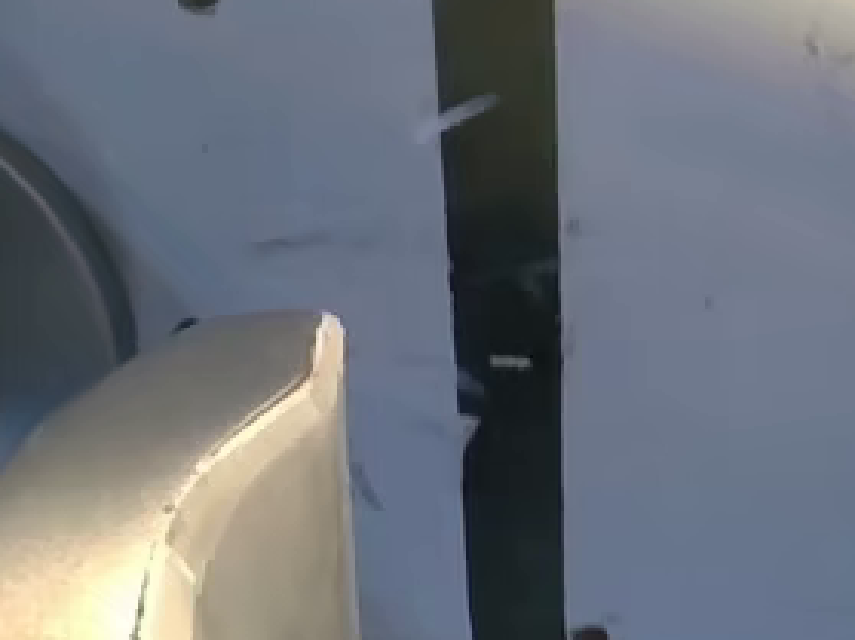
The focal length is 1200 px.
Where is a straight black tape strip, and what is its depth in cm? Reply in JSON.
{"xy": [497, 258], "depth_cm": 22.1}
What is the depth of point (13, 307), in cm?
23.1
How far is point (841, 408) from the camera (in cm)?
21.8
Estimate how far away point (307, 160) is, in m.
0.22
